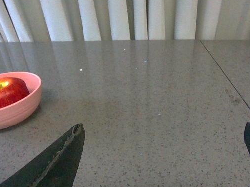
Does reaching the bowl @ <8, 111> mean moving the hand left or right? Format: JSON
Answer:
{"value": "left"}
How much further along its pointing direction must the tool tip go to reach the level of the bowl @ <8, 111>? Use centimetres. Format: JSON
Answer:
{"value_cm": 15.2}
